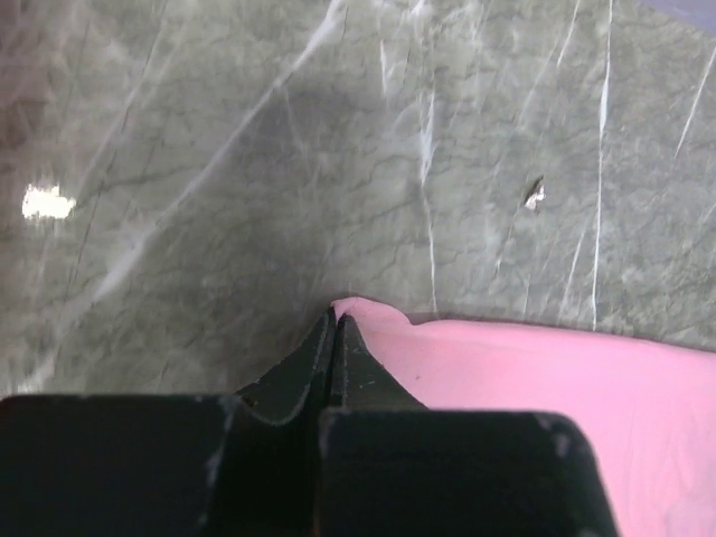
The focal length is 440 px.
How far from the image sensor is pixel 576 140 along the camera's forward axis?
194mm

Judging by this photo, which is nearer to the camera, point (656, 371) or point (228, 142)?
point (228, 142)

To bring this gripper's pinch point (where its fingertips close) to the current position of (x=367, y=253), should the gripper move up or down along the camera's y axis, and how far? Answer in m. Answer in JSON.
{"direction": "up", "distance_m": 0.024}

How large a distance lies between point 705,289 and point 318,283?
0.852 feet

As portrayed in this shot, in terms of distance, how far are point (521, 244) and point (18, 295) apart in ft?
0.585

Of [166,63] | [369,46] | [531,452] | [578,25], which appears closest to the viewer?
[531,452]

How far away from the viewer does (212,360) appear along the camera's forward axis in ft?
0.452

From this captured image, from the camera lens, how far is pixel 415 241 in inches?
6.47

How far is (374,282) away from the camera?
0.159 metres

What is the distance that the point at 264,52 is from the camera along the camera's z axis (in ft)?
0.421

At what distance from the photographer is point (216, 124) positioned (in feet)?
0.413

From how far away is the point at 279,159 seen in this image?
5.35 inches

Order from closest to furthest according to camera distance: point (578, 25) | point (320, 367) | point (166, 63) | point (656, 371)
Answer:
point (320, 367) → point (166, 63) → point (578, 25) → point (656, 371)

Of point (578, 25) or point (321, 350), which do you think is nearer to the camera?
point (321, 350)

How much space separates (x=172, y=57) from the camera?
0.118 metres

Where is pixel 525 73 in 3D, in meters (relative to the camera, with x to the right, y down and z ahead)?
(0.068, -0.079, 0.174)

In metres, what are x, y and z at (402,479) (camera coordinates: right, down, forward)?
(0.003, 0.014, 0.030)

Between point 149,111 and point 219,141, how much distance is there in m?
0.020

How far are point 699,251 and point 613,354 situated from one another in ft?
0.289

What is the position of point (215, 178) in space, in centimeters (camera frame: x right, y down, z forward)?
(-4.2, -2.7, 12.9)

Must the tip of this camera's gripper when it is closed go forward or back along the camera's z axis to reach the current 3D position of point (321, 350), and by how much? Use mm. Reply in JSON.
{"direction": "back", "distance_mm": 42}

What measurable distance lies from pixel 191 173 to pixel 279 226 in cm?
3.0

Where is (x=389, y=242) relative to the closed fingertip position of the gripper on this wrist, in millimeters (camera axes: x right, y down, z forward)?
(18, -28, 10)

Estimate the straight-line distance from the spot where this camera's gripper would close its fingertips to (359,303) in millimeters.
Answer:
13

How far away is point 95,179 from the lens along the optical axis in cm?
11.5

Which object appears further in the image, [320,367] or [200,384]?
[200,384]
